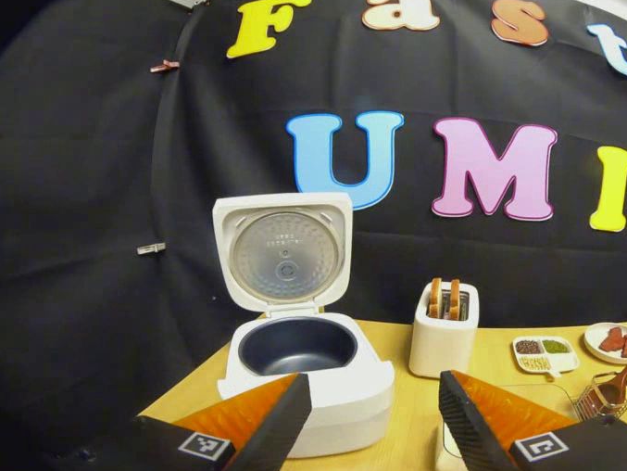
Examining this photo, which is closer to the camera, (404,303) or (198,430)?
(198,430)

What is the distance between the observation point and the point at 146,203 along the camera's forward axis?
883 millimetres

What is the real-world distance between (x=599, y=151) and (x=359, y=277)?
31.83 inches

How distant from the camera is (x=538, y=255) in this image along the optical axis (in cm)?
61.2

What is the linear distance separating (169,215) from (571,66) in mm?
1349

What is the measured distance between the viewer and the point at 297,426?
0.387 ft

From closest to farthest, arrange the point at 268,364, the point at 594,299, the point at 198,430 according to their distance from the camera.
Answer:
1. the point at 198,430
2. the point at 268,364
3. the point at 594,299

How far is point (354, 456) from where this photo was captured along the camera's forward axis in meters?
0.34

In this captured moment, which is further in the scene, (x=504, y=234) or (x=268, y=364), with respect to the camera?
(x=504, y=234)

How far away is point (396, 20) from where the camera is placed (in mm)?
648

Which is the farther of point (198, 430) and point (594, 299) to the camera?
point (594, 299)

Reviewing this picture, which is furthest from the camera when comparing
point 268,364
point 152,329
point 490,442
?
point 152,329

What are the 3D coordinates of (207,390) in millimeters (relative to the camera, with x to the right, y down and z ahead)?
(-239, 358, 515)

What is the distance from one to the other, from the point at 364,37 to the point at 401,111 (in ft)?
1.03

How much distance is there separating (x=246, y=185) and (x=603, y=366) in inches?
43.16

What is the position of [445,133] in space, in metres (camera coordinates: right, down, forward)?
(0.328, -0.302, 0.664)

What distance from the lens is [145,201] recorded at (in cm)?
87.9

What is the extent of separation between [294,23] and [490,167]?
0.81m

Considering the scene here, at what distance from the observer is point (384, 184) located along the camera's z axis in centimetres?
74.4

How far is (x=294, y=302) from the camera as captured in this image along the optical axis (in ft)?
1.82

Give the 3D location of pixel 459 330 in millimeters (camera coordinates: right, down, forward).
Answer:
(247, 189, 443)

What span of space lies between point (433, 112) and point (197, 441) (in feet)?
2.71

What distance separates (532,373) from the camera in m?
0.42
